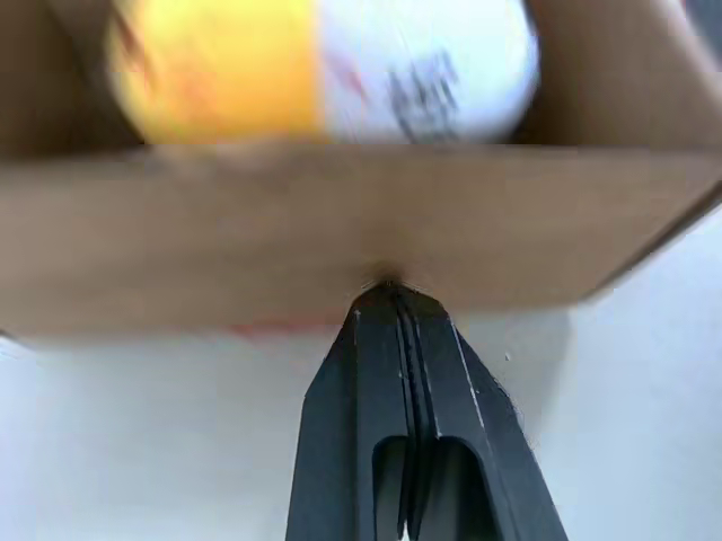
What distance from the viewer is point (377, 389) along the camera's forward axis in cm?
6.2

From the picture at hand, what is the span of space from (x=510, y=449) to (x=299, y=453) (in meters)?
0.03

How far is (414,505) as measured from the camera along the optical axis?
0.06m

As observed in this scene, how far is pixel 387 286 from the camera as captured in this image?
7.5 cm

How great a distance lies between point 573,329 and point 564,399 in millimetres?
19

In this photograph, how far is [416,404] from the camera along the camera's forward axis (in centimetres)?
6.1

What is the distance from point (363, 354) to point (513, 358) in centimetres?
6.4

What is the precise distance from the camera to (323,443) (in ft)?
0.19

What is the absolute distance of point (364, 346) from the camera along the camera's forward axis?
0.07 metres

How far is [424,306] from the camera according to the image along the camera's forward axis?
76 millimetres

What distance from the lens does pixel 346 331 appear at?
7.4cm

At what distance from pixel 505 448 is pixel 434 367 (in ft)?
0.05

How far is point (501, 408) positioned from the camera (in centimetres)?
6.4

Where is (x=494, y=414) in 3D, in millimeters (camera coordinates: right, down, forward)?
(19, 20, 62)

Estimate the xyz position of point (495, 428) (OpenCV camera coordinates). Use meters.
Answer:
(0.019, 0.021, 0.059)

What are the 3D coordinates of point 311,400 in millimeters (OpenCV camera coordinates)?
(-7, 19, 65)
